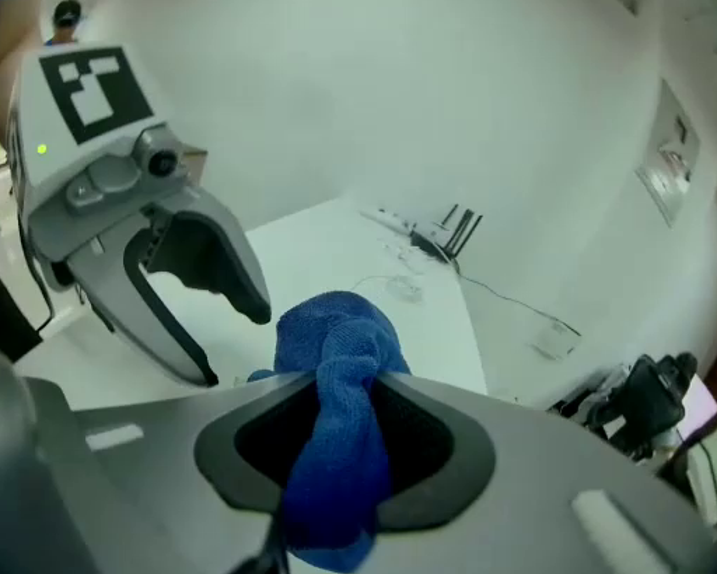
Find the cloth and give the pixel. Answer: column 335, row 336
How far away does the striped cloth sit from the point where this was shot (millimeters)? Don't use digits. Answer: No striped cloth in view.
Give the 3D distance separating the point at column 338, row 427 and the point at column 510, row 160. Give it in millimeters. Don't use digits. Answer: One thousand one hundred seven millimetres.
